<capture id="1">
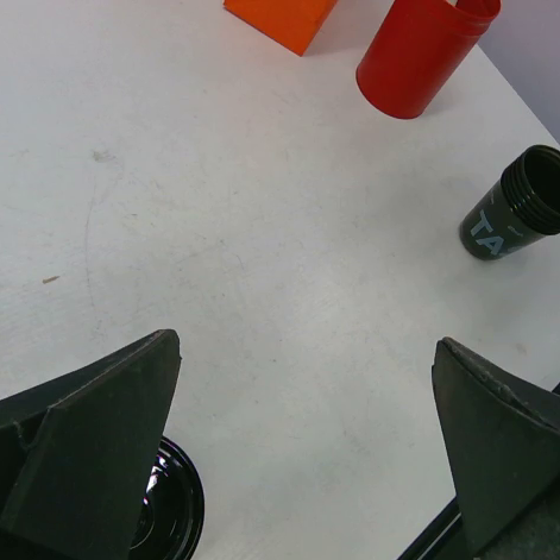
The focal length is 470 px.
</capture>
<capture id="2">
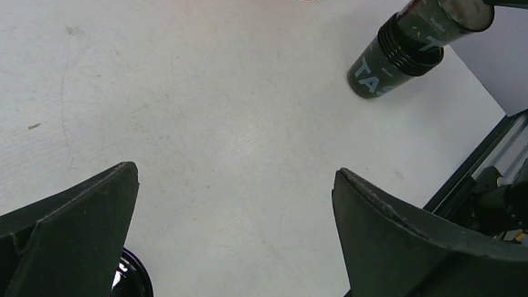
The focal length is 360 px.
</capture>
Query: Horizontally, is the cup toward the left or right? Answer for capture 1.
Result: right
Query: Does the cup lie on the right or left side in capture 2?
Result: right
